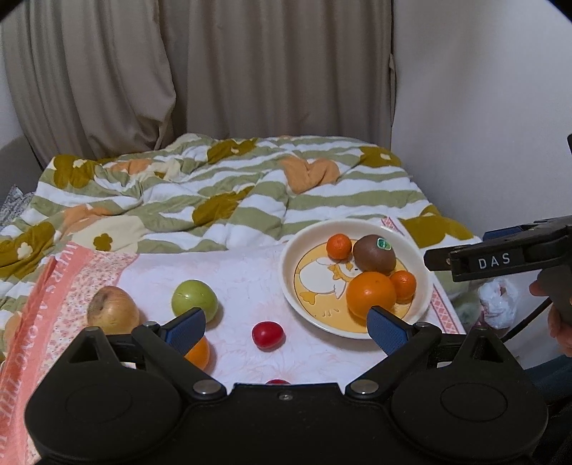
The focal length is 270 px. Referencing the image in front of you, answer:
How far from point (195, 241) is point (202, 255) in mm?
321

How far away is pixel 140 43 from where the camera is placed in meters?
0.804

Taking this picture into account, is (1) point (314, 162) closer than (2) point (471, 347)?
No

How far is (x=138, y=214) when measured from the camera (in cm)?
75.5

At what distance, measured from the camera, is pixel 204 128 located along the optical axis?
4.167 feet

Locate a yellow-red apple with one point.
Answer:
(112, 309)

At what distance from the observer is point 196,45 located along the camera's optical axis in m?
0.930

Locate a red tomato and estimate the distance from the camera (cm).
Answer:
(268, 334), 27.7 cm

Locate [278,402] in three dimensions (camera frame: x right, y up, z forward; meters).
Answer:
(-0.002, -0.037, 0.058)

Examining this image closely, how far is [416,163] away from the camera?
1.074 metres

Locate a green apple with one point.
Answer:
[194, 300]

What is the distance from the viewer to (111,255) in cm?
43.2

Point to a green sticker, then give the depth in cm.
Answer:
[384, 244], 33.7 cm

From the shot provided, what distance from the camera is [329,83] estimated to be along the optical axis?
117.6 centimetres

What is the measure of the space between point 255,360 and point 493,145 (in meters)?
0.875

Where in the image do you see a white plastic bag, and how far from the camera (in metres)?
[497, 300], 0.600 metres

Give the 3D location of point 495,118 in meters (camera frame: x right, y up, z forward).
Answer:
(0.639, 0.403, 0.553)

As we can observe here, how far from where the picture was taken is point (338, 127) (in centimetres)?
137.7

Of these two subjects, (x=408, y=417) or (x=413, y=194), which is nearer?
(x=408, y=417)

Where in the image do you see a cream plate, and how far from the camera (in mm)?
(289, 250), 354 mm

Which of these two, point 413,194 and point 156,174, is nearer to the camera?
point 413,194

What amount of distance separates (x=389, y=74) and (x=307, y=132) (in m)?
0.556

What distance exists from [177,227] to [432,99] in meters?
1.063
